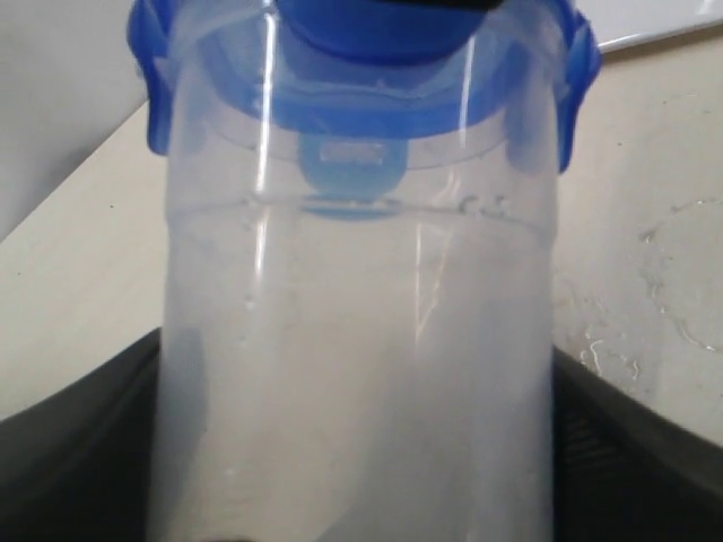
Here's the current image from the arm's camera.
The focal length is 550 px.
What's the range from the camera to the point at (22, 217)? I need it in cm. 41.8 centimetres
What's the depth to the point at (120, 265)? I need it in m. 0.332 metres
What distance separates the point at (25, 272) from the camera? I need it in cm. 37.4 centimetres
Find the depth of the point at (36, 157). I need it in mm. 424 millimetres
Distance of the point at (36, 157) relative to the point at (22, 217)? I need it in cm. 4.6 centimetres
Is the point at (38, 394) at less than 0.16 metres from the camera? Nope
